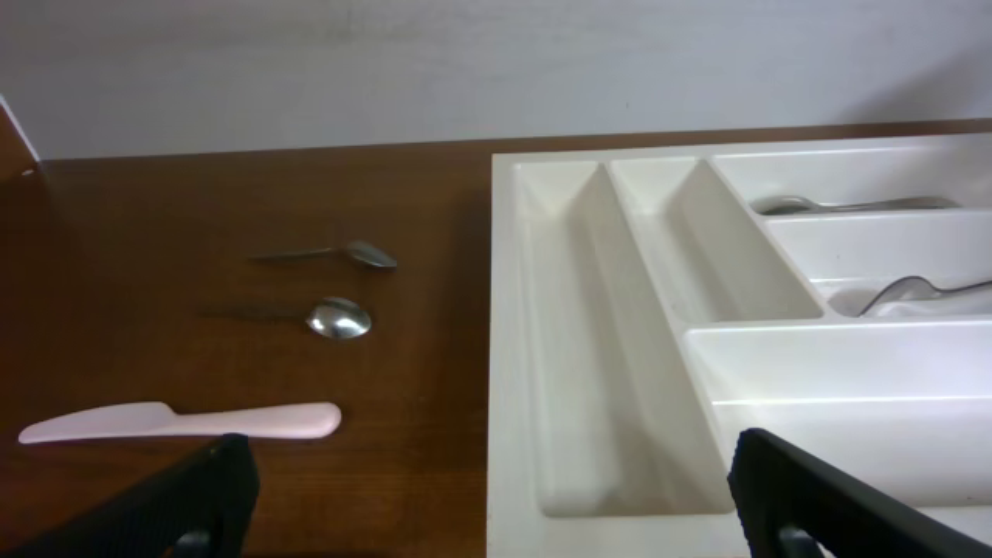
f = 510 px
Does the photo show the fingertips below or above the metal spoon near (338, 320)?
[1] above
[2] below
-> 2
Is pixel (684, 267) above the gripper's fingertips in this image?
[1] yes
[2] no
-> 1
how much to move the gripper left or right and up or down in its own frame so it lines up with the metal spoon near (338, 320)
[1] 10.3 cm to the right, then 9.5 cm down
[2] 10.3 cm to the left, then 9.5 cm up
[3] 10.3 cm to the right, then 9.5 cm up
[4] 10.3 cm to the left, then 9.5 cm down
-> 4
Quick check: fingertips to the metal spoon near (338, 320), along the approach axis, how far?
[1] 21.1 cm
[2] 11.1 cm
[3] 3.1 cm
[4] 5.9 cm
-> 1
